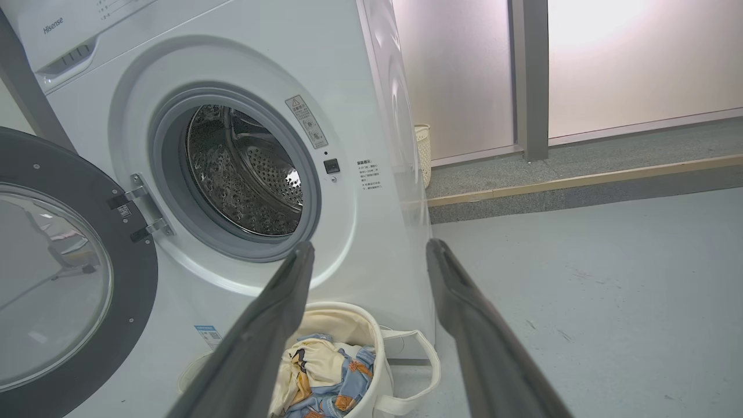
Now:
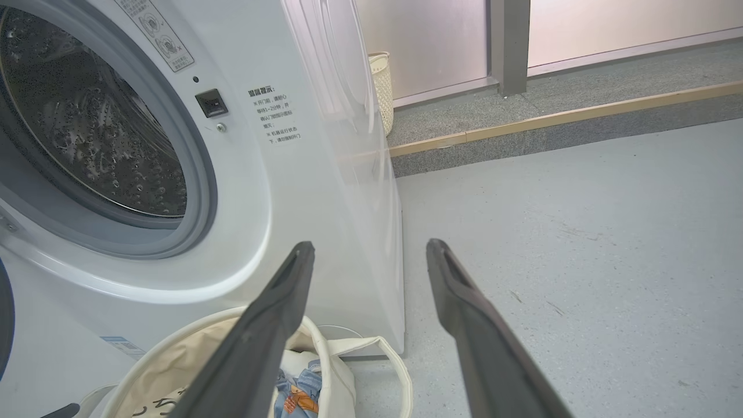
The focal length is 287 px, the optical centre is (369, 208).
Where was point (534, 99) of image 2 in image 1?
[554, 165]
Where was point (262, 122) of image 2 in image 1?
[361, 178]
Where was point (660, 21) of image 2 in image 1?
[669, 100]
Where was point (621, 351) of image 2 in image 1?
[617, 373]
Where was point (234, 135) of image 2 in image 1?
[340, 184]
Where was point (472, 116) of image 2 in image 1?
[499, 176]
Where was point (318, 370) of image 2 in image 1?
[372, 350]
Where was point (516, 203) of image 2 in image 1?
[536, 251]
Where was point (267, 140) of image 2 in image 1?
[361, 188]
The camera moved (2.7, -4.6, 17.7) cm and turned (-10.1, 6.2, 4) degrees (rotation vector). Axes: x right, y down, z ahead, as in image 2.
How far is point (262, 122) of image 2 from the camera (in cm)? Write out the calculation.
Match in image 1: (361, 178)
Lens distortion: small
Without the rotation = (361, 178) rotated by (10.1, -6.2, -4) degrees = (325, 127)
Shift in x = 325 - 262 = 63 px
Pixels from centre = 325 - 369 = -44 px
Depth = (focal length * move right - pixels from centre * move ahead) / shift = (287 * 2.7 - (-44) * 17.7) / 63 = (774.9 - (-778.8)) / 63 = 1553.7 / 63 = 24.7 cm
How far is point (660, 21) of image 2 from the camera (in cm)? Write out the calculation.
Match in image 1: (669, 100)
Lens distortion: too large to triangulate
Depth: about 94.5 cm
